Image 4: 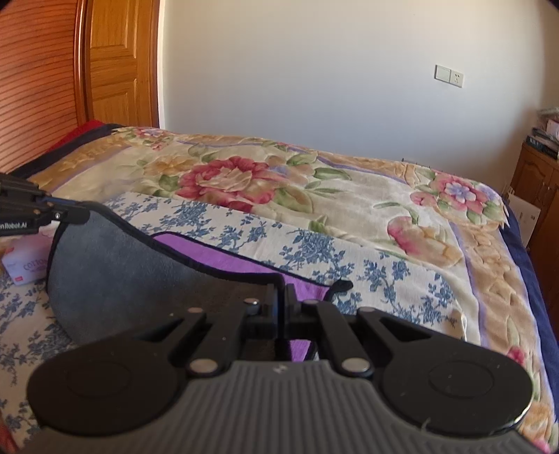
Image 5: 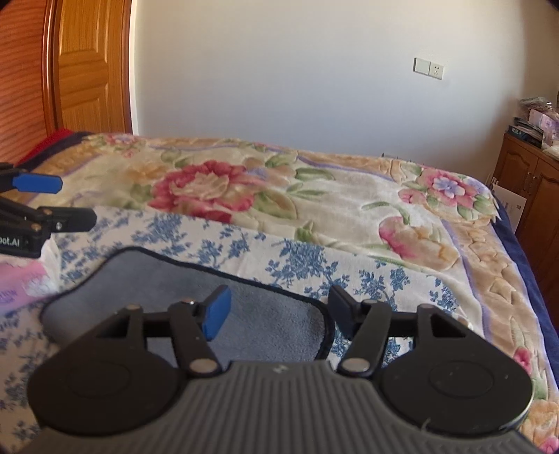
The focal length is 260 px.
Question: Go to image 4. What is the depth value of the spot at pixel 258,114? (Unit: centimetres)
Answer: 150.5 cm.

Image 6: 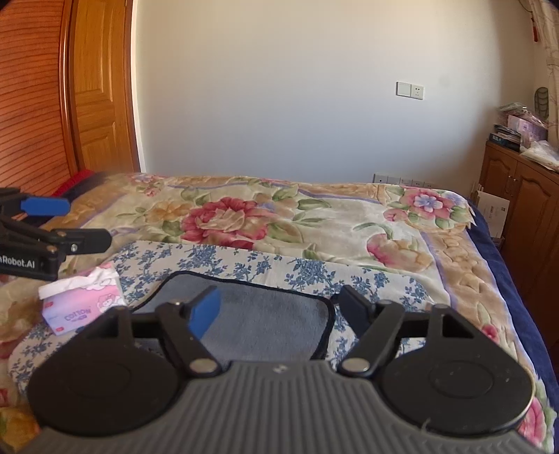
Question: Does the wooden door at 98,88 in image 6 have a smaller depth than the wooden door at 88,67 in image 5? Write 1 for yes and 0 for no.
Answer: 0

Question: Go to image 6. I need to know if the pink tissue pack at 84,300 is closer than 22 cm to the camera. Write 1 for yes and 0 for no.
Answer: 0

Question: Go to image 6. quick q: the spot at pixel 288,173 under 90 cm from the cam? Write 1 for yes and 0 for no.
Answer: 0

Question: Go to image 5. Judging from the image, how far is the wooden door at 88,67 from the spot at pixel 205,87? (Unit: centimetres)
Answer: 80.8 cm.

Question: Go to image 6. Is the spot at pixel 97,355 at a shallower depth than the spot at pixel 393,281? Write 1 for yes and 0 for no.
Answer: 1

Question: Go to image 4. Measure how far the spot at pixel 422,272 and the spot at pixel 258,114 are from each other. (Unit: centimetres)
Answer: 144.6 cm.

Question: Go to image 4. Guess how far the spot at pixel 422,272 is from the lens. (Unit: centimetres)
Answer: 33.9 cm.

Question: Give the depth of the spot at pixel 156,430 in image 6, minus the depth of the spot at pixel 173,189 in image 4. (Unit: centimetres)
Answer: -52.1 cm.

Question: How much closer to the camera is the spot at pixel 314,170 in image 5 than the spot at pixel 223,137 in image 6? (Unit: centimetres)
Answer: 97.3 cm.

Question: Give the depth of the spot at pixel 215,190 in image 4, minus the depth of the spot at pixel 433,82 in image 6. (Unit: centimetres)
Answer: -59.9 cm.

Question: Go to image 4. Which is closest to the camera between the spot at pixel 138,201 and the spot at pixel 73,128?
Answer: The spot at pixel 138,201.

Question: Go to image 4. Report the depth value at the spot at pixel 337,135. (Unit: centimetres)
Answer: 141.3 cm.

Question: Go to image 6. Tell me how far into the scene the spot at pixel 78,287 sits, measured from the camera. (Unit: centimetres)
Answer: 29.7 cm.

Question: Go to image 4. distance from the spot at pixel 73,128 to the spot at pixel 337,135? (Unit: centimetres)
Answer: 134.4 cm.

